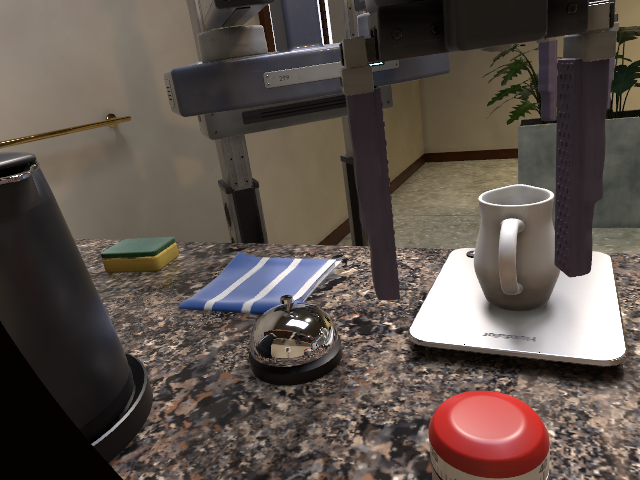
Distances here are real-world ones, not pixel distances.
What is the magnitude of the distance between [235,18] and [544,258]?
69.6 centimetres

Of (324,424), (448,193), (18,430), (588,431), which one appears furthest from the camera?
(448,193)

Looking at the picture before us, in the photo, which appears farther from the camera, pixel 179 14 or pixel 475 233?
pixel 475 233

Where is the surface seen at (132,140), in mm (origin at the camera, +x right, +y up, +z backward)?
(-672, 357, -1835)

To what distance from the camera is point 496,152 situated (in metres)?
5.174

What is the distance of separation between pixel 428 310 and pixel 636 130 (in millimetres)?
2954

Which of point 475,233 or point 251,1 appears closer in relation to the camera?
point 251,1

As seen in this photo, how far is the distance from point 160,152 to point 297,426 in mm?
1754

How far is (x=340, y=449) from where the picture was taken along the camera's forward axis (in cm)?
35.2

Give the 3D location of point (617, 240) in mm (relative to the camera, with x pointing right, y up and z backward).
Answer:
(1671, -3, -2874)

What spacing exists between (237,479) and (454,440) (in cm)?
15.6

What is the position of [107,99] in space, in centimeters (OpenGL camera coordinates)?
(-72.0, 47.6, -173.2)

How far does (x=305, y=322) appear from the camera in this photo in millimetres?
438

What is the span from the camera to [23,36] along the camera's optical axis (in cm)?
146.3

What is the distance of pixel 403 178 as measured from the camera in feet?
15.724

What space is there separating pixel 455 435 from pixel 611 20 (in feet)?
0.670

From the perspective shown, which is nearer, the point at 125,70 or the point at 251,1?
the point at 251,1

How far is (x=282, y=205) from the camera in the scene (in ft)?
9.204

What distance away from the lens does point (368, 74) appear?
0.694ft

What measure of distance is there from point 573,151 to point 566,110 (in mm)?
18

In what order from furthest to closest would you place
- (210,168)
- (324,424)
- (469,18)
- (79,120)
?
(210,168)
(79,120)
(324,424)
(469,18)

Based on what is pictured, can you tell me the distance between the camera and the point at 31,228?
0.337 m

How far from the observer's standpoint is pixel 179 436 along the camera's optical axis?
38.9cm
